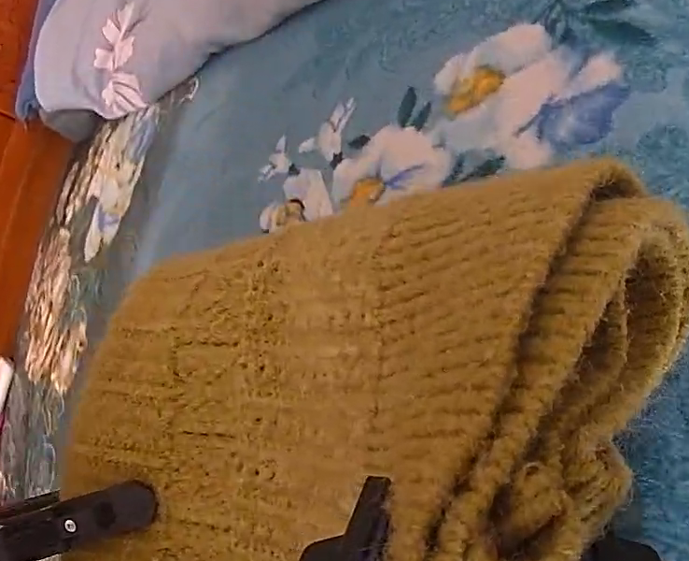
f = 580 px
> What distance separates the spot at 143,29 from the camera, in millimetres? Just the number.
557
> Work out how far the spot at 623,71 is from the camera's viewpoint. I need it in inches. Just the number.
7.4
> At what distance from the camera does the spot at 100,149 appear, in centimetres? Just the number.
72.9
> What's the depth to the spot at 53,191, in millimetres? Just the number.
895
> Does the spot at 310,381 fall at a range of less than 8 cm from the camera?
No
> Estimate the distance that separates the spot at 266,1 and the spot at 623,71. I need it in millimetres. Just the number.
296
